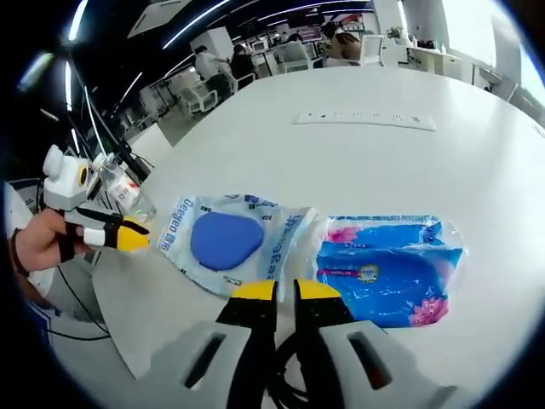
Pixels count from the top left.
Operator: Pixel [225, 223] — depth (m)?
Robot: Approximately 0.215 metres.
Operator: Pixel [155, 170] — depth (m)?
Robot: Approximately 0.464 metres.
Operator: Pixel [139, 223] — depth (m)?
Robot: Approximately 0.215 metres.
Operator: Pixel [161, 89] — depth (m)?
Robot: Approximately 3.575 metres.
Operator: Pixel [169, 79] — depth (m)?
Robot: Approximately 3.502 metres.
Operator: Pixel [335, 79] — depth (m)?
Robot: Approximately 0.499 metres.
